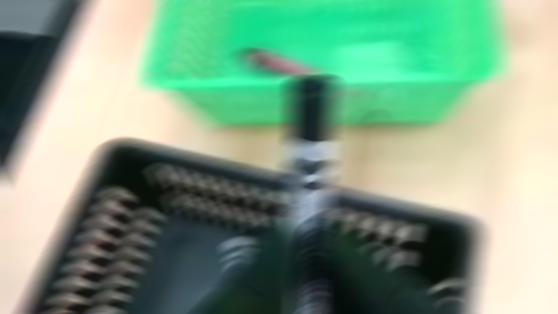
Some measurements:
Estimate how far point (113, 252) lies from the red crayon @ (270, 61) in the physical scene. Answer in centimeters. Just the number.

13.2

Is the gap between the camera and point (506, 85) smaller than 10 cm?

No

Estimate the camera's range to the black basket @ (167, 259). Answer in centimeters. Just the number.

23.1

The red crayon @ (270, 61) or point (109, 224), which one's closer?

point (109, 224)

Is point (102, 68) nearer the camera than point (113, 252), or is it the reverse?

point (113, 252)

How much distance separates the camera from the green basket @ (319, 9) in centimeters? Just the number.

28.4

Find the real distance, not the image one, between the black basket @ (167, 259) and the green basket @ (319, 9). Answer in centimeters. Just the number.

16.7

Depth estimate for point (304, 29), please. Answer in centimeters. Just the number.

28.0

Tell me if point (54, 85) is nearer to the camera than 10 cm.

No

